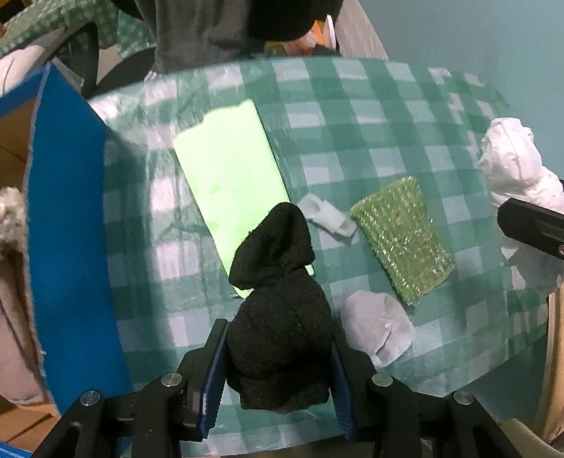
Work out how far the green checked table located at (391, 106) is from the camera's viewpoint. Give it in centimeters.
27.4
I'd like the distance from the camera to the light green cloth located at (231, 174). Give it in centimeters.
23.9
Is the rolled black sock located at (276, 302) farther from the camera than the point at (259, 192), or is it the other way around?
point at (259, 192)
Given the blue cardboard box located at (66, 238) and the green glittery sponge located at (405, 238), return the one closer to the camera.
blue cardboard box
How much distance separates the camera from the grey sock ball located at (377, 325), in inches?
7.3
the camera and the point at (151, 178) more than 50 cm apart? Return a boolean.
false
